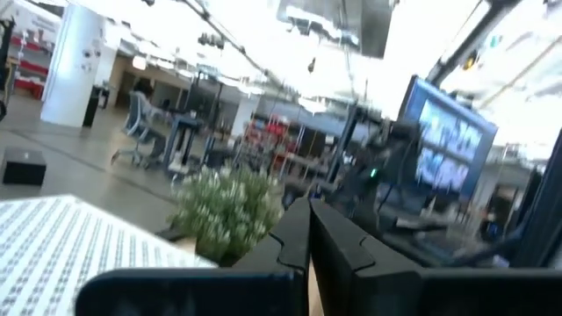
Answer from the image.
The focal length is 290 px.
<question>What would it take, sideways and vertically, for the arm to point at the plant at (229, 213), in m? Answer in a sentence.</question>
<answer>It needs 0.092 m left and 0.166 m down.</answer>
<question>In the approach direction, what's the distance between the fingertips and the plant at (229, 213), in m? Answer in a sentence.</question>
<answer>I'd say 0.279 m.</answer>
